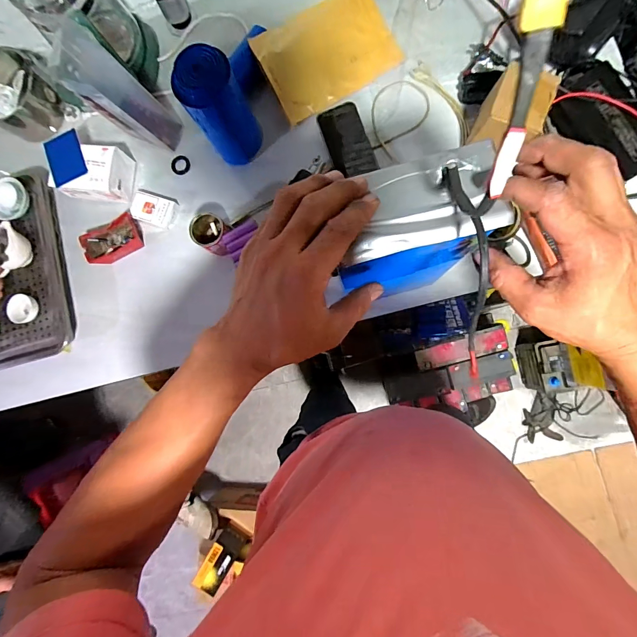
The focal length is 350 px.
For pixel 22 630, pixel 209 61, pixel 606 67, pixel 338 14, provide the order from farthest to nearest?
pixel 338 14 > pixel 606 67 > pixel 209 61 > pixel 22 630

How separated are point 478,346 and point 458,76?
0.67 meters

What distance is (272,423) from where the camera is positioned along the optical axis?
1423mm

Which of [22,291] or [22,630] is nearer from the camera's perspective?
[22,630]

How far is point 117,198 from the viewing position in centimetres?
69.9

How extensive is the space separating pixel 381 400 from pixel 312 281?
121.9 centimetres

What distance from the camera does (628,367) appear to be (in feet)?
0.86

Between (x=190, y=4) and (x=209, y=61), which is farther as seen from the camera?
(x=190, y=4)

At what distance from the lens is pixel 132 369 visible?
76.4cm

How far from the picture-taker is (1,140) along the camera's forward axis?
2.735 ft

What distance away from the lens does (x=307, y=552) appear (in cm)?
23.2

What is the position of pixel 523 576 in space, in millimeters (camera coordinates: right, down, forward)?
(120, 151, 207)

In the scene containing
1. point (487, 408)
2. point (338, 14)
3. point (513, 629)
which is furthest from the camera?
point (487, 408)

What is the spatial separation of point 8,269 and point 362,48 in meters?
0.81

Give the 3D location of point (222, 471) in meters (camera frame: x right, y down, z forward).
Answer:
(-0.384, 0.616, 1.422)

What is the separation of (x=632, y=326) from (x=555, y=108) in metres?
0.53

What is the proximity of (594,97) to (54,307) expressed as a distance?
1.03 m

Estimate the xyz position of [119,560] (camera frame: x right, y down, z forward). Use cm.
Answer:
(-17.4, 21.1, 30.9)

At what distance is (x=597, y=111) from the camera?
56.5 cm

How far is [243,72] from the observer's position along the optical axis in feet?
2.24

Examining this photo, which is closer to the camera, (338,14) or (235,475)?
(338,14)

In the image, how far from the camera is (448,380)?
1036 mm

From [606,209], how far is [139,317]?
2.520ft
